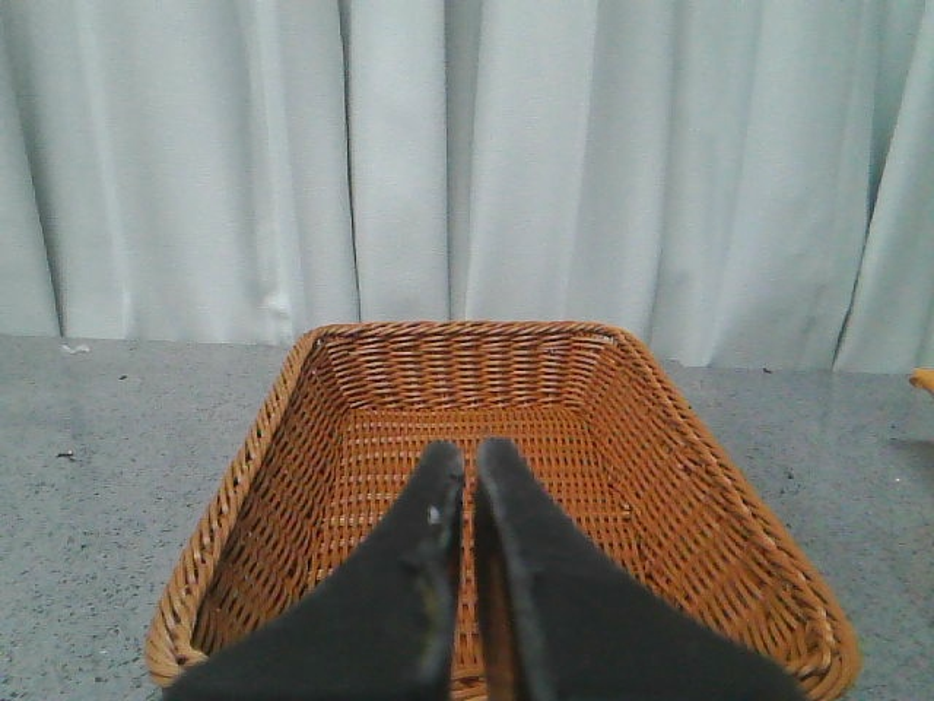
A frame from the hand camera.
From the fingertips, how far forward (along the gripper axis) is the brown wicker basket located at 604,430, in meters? roughly 0.323 meters
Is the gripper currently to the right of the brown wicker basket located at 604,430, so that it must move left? nope
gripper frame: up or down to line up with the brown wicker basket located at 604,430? down
